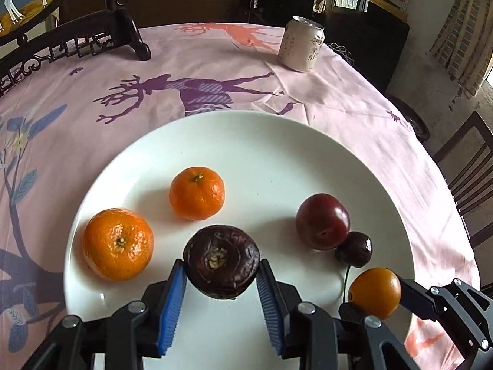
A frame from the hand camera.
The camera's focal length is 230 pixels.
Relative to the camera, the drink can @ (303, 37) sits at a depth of 25.9 centimetres.
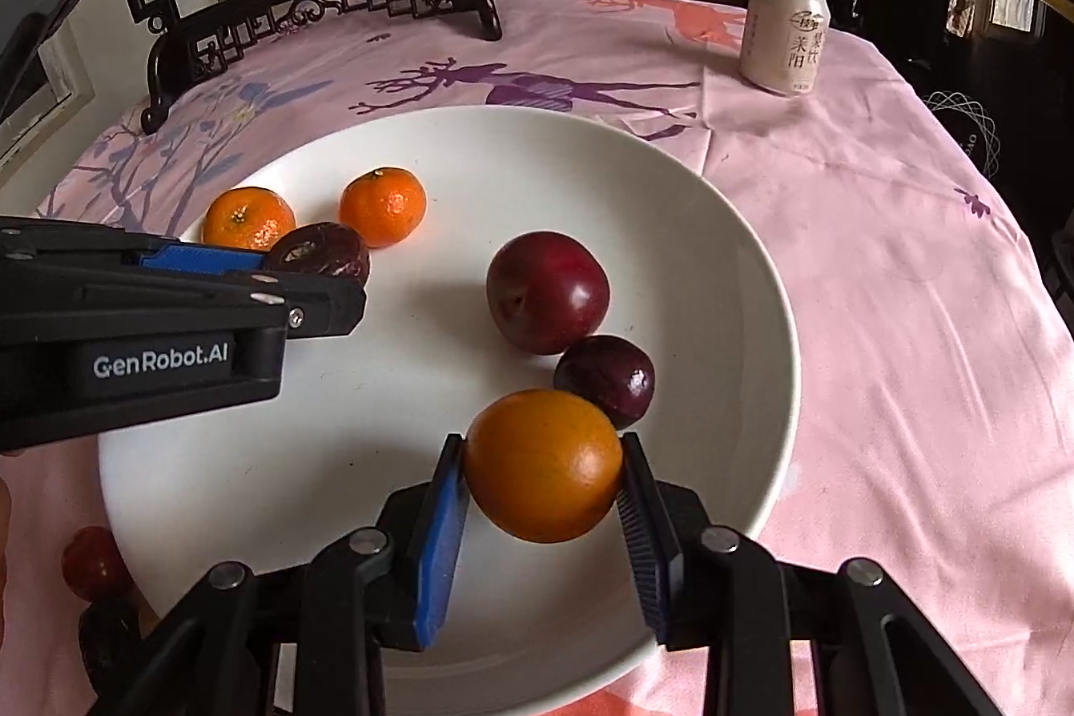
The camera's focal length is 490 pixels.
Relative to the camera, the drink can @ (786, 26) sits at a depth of 27.8 centimetres.
